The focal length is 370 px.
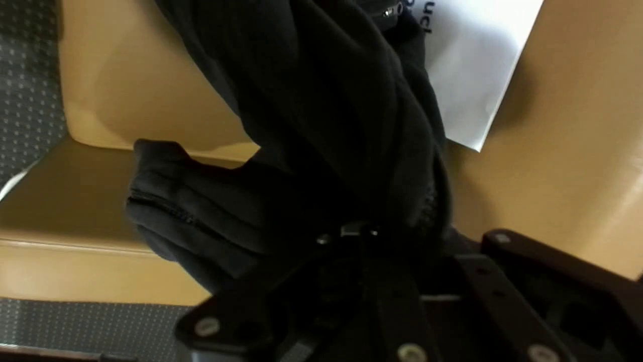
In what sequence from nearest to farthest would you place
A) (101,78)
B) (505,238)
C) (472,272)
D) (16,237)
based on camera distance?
(472,272)
(505,238)
(16,237)
(101,78)

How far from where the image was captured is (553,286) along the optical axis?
0.106 metres

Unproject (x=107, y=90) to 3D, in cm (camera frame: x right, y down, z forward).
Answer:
(-34.5, -14.7, 59.0)

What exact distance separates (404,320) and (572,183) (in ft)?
1.102

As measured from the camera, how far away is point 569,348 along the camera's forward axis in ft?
0.265

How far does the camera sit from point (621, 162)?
314mm

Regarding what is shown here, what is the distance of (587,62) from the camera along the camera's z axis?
31.1 centimetres

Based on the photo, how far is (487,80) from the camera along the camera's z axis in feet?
1.090

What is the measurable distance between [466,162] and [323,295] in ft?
0.993

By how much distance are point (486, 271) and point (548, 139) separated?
0.991 feet

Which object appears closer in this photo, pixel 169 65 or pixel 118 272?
pixel 118 272

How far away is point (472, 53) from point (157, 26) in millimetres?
464

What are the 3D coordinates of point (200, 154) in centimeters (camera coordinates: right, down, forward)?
(-22.2, -5.1, 66.9)

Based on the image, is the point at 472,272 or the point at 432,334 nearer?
the point at 432,334

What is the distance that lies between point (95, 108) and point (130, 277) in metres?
0.296

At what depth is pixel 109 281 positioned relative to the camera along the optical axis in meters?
0.483

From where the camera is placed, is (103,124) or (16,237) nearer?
(16,237)

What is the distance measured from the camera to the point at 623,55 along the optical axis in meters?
0.300

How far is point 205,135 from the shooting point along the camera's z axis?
0.654m

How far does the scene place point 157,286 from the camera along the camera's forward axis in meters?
0.499

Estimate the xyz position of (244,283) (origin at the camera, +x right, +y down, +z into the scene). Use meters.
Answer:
(-0.021, 0.027, 0.100)

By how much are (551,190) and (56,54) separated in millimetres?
689

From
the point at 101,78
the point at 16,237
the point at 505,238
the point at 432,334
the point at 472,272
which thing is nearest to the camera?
the point at 432,334
